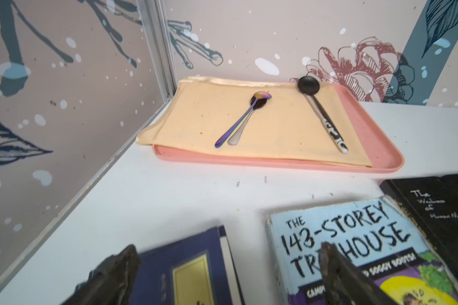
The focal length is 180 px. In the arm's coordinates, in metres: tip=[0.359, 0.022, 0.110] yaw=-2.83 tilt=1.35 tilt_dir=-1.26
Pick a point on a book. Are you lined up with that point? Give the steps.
Book: at (373, 235)
Going straight down, the gripper lands at: (228, 280)
Offset right in the image ≈ 0.140 m
Offset up in the image ≈ 0.042 m
Image right, in the arm's axes = (cos(yaw), sin(yaw)) = (cos(-2.83), sin(-2.83)) = (-0.952, -0.307)
Image up, in the arm's axes = (-sin(yaw), cos(yaw)) = (0.307, -0.952)
Move = offset right × image right + offset up × image up = 0.140 × (-0.952, -0.307) + 0.042 × (0.307, -0.952) = (-0.120, -0.083) m
Goal = tip + move = (0.359, 0.022) + (-0.120, -0.083) = (0.239, -0.061) m
Distance to move = √((-0.120)² + (-0.083)²) = 0.146 m
Lined up (within 0.02 m)? 0.146 ≥ 0.02, so no
